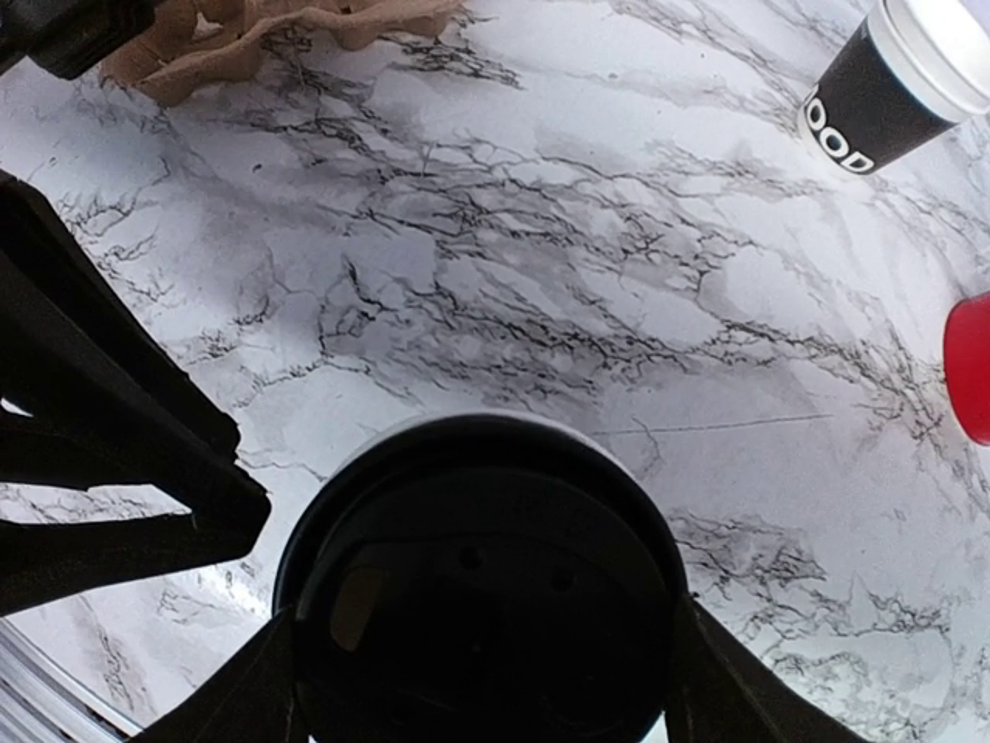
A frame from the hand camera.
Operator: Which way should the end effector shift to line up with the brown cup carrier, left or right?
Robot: left
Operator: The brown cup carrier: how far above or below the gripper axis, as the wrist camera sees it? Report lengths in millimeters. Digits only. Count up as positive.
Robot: 152
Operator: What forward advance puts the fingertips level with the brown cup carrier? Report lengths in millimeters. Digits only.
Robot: 244
